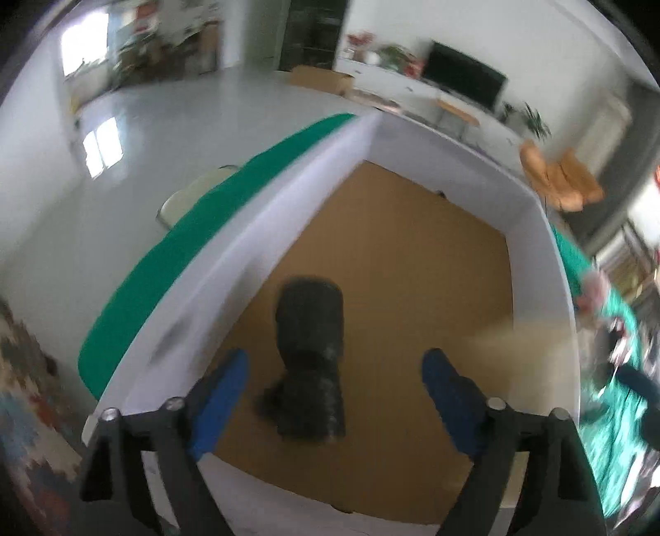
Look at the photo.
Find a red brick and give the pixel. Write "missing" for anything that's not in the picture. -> missing
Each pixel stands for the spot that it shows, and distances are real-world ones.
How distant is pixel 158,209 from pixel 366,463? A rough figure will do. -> 54 in
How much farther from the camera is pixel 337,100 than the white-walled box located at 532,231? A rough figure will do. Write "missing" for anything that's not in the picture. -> 68 in
